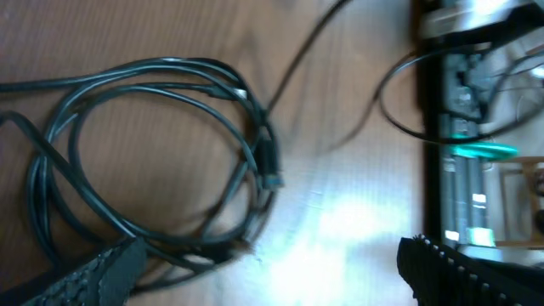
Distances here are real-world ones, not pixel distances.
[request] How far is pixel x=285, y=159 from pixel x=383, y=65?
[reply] 15.8 centimetres.
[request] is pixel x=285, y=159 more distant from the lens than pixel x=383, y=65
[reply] No.
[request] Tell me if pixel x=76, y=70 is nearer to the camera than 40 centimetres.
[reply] Yes.
